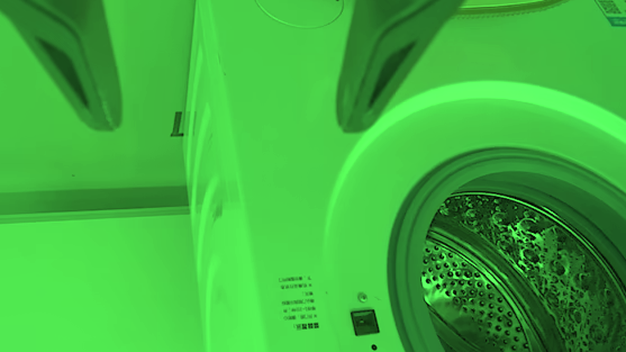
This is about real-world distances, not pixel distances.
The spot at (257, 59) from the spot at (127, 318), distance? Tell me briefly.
Just about 70.2 centimetres.
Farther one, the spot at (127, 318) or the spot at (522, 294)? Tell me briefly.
Looks like the spot at (127, 318).
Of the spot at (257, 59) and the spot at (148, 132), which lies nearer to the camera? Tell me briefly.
Looks like the spot at (257, 59).
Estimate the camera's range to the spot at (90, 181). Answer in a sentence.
It's roughly 119.7 centimetres from the lens.
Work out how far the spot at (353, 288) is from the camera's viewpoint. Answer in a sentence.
It's roughly 52.2 centimetres from the lens.
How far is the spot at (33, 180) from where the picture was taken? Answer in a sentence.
The camera is 113.5 centimetres from the spot at (33, 180).
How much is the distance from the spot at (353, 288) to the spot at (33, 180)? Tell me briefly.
87.9 centimetres
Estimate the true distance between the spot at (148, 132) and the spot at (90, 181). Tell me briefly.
About 24.0 centimetres.
